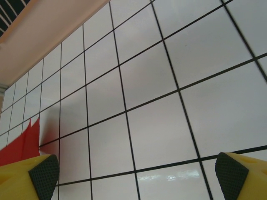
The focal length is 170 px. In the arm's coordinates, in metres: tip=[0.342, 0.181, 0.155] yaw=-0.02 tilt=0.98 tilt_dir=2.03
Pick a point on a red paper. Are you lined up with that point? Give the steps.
Red paper: at (17, 146)
Going straight down, the gripper lands at: (203, 162)
Gap right in the image ≈ -0.305 m
Gap up in the image ≈ 0.033 m
Image right, in the arm's axes = (cos(yaw), sin(yaw)) = (cos(-0.02), sin(-0.02)) = (1.000, -0.020)
Image up, in the arm's axes = (-sin(yaw), cos(yaw)) = (0.020, 1.000)
Move = gap right × image right + gap up × image up = -0.305 × (1.000, -0.020) + 0.033 × (0.020, 1.000) = (-0.304, 0.039) m
Goal = tip + move = (0.342, 0.181) + (-0.304, 0.039) = (0.038, 0.220) m
Length of the move = √((-0.304)² + 0.039²) = 0.306 m
Lined up (within 0.02 m)? 0.306 ≥ 0.02, so no
